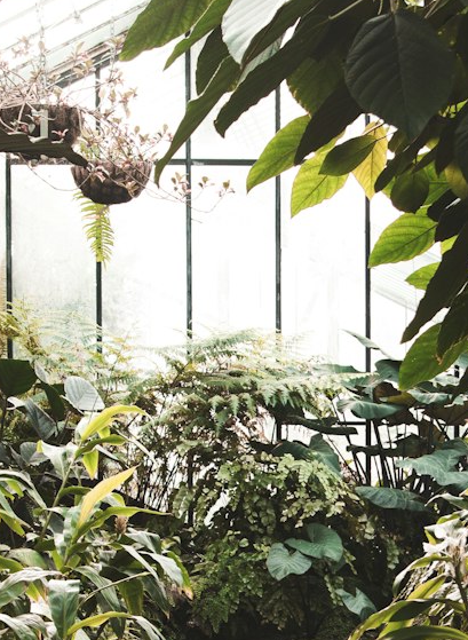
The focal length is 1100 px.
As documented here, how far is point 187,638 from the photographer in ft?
17.6

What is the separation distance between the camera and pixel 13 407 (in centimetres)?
460

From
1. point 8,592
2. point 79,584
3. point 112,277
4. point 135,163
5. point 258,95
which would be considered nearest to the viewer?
point 258,95

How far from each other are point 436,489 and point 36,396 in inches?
95.9

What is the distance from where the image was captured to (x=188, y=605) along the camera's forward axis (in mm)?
5302

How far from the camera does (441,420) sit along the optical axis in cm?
617

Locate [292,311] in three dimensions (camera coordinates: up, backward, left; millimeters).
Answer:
(51, -7237, -385)

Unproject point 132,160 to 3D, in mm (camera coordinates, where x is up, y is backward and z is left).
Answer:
(664, -4627, 425)

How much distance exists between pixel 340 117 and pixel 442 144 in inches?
4.6

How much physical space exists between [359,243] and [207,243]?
1001mm

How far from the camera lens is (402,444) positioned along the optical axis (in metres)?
6.36

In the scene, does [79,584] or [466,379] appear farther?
[79,584]

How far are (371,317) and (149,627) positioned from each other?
15.9 ft

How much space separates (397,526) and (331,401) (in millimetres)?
812

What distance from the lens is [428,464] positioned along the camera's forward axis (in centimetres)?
576

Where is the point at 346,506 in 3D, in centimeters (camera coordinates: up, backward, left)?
(-102, -596, -61)

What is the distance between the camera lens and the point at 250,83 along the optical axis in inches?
20.8

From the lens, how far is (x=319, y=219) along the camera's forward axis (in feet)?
23.6

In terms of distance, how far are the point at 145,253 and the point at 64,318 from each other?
72 cm

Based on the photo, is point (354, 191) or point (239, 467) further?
point (354, 191)

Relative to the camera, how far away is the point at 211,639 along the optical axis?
17.6ft

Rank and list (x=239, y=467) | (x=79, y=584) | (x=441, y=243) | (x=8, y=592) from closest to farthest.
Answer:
(x=441, y=243), (x=8, y=592), (x=79, y=584), (x=239, y=467)
